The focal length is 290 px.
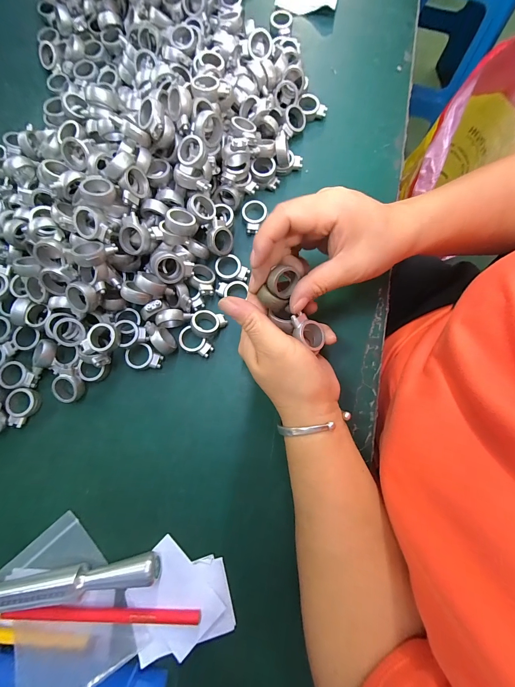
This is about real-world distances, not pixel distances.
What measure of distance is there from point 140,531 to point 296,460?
155 millimetres

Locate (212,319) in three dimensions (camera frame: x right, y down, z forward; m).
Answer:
(-0.043, -0.023, 0.277)

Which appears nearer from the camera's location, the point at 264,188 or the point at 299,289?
the point at 299,289

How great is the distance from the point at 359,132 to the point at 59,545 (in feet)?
1.644

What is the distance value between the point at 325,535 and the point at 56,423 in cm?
24.6

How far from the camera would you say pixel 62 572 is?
23.2 cm

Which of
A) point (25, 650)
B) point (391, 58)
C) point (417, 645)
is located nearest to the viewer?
point (417, 645)

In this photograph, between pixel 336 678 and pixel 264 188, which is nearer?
pixel 336 678

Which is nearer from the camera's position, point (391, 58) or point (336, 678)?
point (336, 678)

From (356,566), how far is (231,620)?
0.424 feet

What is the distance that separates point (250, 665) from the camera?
0.751 ft

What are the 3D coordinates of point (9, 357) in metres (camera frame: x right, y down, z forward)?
(-0.232, 0.013, 0.268)

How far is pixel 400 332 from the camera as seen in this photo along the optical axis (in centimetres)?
37.1

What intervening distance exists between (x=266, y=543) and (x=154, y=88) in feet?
1.367

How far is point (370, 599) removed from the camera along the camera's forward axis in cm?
17.5

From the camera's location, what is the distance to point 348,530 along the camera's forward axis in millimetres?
190

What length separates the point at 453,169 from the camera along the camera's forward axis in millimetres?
696

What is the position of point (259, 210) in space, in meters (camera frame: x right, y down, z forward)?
(0.002, -0.141, 0.304)

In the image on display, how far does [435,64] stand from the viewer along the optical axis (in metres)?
1.134

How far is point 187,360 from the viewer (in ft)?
0.900

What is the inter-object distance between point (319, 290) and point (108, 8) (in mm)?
402

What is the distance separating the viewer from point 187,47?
289mm

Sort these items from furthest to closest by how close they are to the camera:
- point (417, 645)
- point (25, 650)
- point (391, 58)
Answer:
1. point (391, 58)
2. point (25, 650)
3. point (417, 645)
